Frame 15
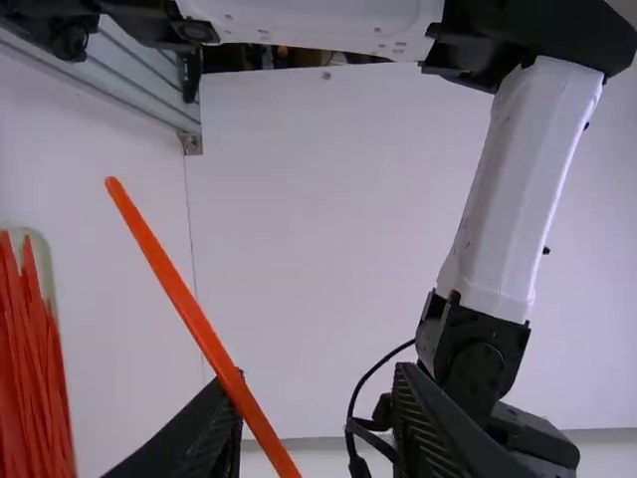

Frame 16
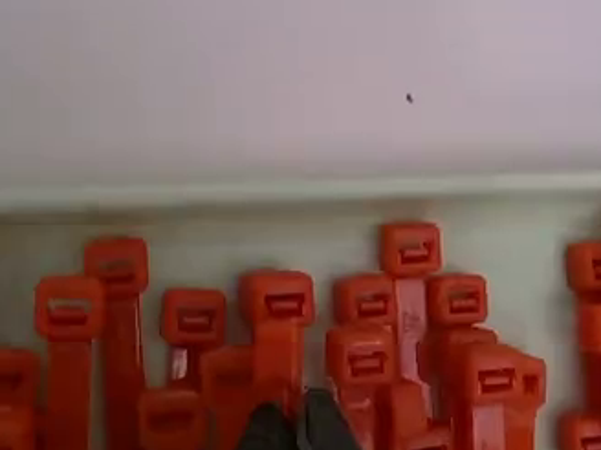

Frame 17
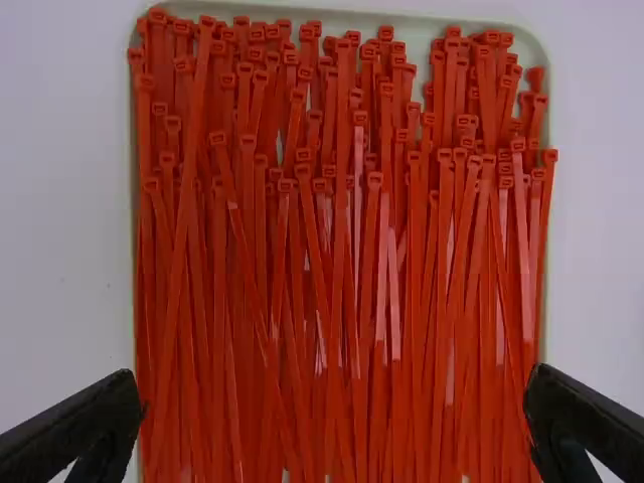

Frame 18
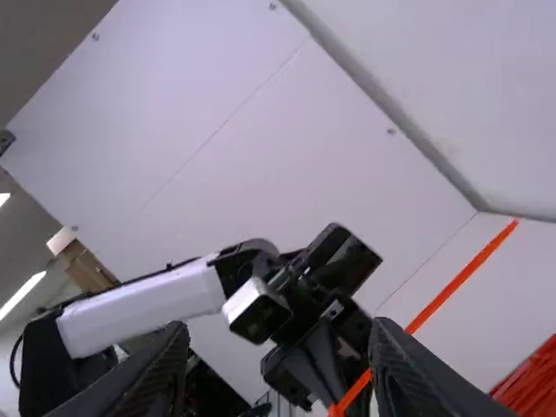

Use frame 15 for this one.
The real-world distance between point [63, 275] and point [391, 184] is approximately 57.2 cm.
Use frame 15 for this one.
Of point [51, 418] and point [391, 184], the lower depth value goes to point [51, 418].
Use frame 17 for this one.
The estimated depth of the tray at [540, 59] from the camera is 25.8 cm.
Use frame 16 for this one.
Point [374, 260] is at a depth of 11.7 cm.
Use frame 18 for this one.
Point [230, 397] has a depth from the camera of 180.9 cm.
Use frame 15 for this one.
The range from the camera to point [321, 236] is 78.9 cm.
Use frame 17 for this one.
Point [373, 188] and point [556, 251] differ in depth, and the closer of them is point [373, 188].
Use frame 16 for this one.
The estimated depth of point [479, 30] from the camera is 13.2 cm.
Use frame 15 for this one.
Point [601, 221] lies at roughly 77.2 cm from the camera.
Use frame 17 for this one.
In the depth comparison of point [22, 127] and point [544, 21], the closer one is point [22, 127].
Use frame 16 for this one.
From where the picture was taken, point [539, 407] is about 11.5 cm away.
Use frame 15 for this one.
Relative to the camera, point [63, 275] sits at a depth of 41.5 cm.
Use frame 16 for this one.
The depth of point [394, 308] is 11.5 cm.
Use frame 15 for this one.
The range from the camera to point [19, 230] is 35.7 cm.
